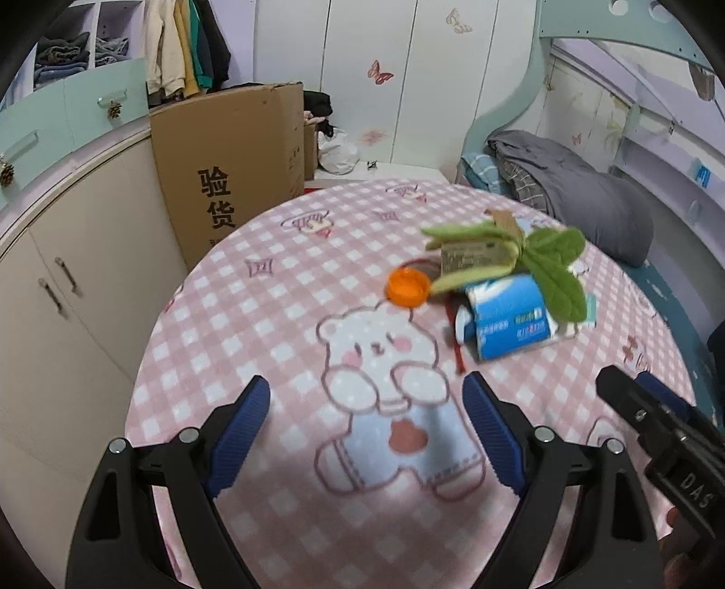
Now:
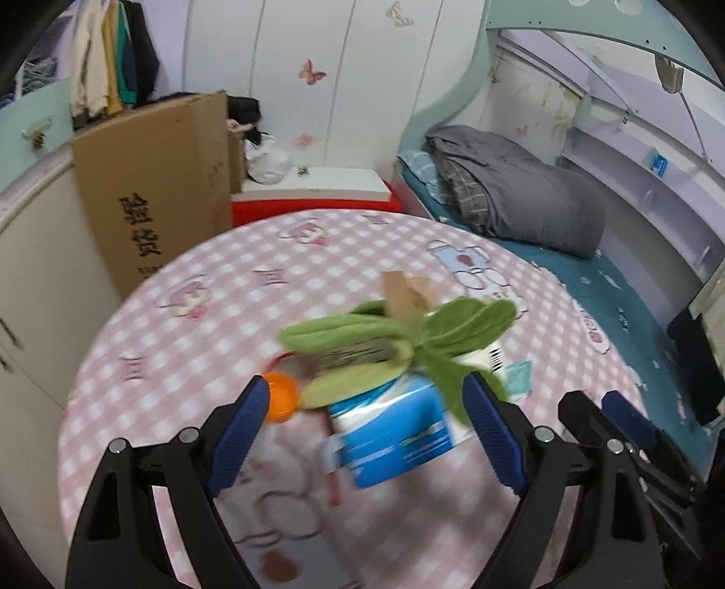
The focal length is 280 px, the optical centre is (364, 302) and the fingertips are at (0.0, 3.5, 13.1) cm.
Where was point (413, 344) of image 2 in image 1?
[520, 245]
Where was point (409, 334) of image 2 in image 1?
[516, 238]
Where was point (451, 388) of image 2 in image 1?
[546, 284]
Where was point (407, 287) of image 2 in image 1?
[508, 217]
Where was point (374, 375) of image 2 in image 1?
[491, 267]
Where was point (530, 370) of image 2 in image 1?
[595, 305]
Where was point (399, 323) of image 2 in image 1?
[509, 231]
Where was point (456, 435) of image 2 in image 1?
[551, 328]
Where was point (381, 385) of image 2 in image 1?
[497, 276]
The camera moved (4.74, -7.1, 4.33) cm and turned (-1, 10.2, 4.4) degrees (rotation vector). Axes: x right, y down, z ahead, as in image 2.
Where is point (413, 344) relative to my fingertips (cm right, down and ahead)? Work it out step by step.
In image 1: (520, 245)
Lens distortion: too large to triangulate
Depth by eye ~ 14.2 cm
Right of the camera = (x - centre x) * depth / focal length = (413 - 364) * 14.2 / 280 = 2.5 cm
Down from the camera = (y - centre y) * depth / focal length = (344 - 302) * 14.2 / 280 = 2.1 cm
Offset = (right, down, depth) - fingertips = (2.5, 2.1, 14.2) - (0.0, 3.5, 13.1) = (2.5, -1.4, 1.1) cm
Would the fingertips close on that exact spot? maybe
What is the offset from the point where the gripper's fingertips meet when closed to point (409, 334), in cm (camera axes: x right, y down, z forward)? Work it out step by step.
In image 1: (516, 238)
Lens distortion: too large to triangulate
Depth by eye ~ 14.3 cm
Right of the camera = (x - centre x) * depth / focal length = (409 - 364) * 14.3 / 280 = 2.3 cm
Down from the camera = (y - centre y) * depth / focal length = (334 - 302) * 14.3 / 280 = 1.6 cm
Offset = (right, down, depth) - fingertips = (2.3, 1.6, 14.3) - (0.0, 3.5, 13.1) = (2.3, -1.9, 1.2) cm
Would the fingertips close on that exact spot? no
